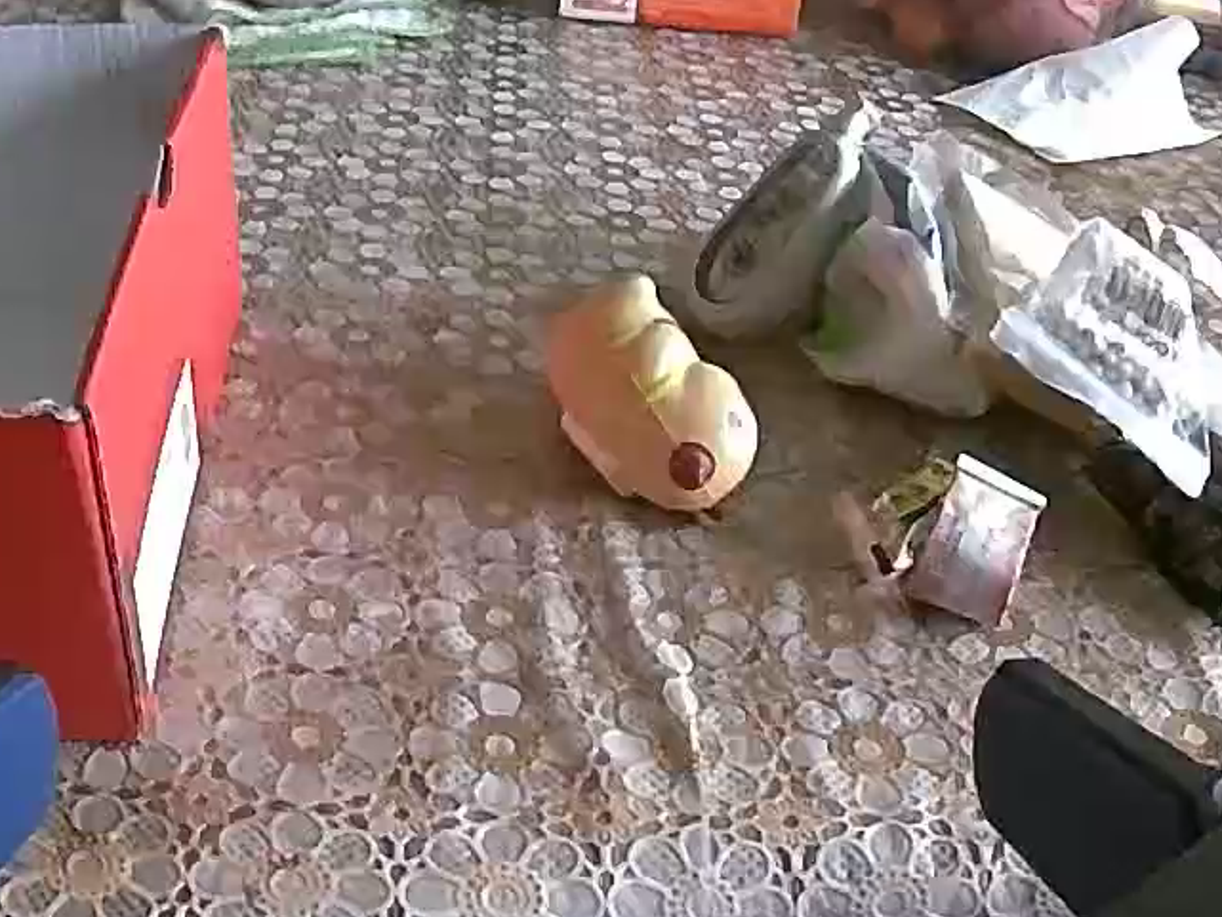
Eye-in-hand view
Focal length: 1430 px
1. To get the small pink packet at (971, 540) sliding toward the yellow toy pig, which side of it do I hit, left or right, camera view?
right
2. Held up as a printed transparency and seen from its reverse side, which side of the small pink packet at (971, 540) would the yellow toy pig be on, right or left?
right
